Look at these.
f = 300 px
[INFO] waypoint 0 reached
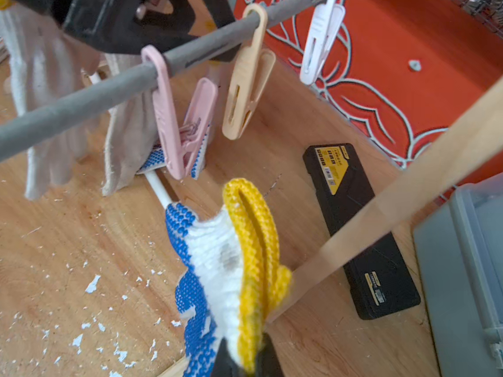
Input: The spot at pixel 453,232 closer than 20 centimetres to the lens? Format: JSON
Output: {"estimate": false}
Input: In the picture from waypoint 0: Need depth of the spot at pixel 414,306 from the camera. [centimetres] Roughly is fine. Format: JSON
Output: {"estimate_cm": 41}
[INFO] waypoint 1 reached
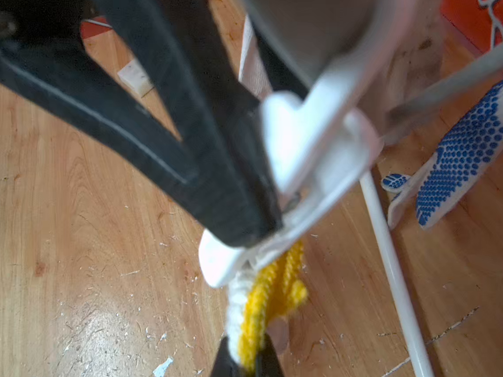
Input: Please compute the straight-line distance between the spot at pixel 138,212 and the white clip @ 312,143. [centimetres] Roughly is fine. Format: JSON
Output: {"estimate_cm": 33}
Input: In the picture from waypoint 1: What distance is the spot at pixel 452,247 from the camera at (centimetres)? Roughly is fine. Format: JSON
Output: {"estimate_cm": 30}
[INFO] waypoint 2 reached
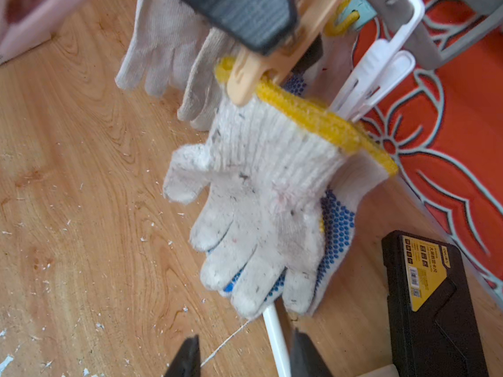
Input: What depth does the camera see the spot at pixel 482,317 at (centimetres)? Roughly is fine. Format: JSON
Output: {"estimate_cm": 36}
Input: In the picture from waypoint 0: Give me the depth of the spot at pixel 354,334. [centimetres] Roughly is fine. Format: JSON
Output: {"estimate_cm": 39}
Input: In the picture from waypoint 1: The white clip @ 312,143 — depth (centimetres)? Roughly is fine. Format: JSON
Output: {"estimate_cm": 5}
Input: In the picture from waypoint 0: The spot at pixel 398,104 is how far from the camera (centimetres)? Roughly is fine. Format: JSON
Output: {"estimate_cm": 52}
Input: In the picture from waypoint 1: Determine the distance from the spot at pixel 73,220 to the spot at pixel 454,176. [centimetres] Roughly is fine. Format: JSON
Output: {"estimate_cm": 38}
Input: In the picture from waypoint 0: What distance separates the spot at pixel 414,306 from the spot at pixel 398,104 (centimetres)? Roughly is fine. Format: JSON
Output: {"estimate_cm": 31}
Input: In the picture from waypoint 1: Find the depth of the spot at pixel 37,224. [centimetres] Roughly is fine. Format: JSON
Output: {"estimate_cm": 35}
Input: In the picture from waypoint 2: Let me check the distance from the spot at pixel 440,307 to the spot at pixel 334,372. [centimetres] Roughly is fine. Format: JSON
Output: {"estimate_cm": 13}
